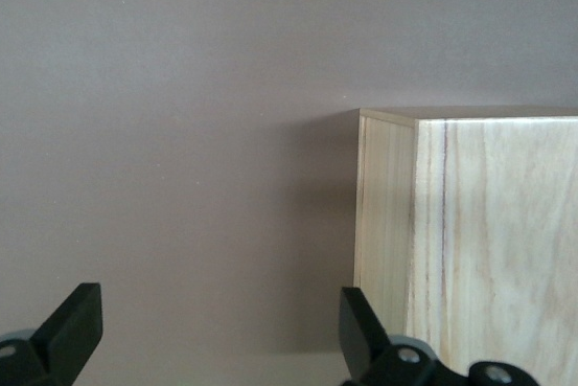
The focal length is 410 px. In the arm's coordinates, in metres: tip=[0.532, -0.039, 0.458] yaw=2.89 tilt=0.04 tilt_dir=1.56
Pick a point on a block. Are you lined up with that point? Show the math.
Block: pixel (467, 209)
Where the gripper would land: (237, 159)
Error right in the picture ≈ 0.244 m
Error up in the picture ≈ -0.030 m
Picture right, in the arm's axes = (cos(yaw), sin(yaw)) = (cos(2.89), sin(2.89)) = (-0.969, 0.249)
Picture up, in the arm's axes = (-sin(yaw), cos(yaw)) = (-0.249, -0.969)
Move = error right × picture right + error up × picture up = 0.244 × (-0.969, 0.249) + (-0.030) × (-0.249, -0.969) = (-0.229, 0.090) m
Goal = tip + move = (0.532, -0.039) + (-0.229, 0.090) = (0.303, 0.051) m
Length of the move = √((-0.229)² + 0.090²) = 0.246 m
Lined up (within 0.02 m)? 0.246 ≥ 0.02, so no
